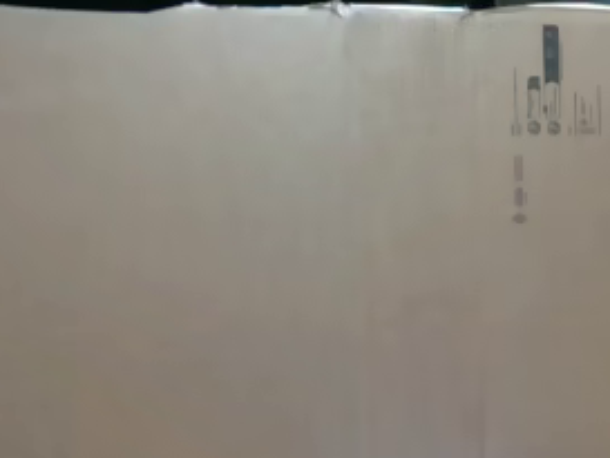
distance from camera to the point at (x=217, y=204):
769 millimetres
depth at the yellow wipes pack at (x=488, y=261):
not in the image
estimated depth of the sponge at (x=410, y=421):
no sponge visible
spatial distance the point at (x=204, y=43) to the point at (x=322, y=445):
442 millimetres
the cardboard wall at (x=316, y=255) camera range:
778 millimetres
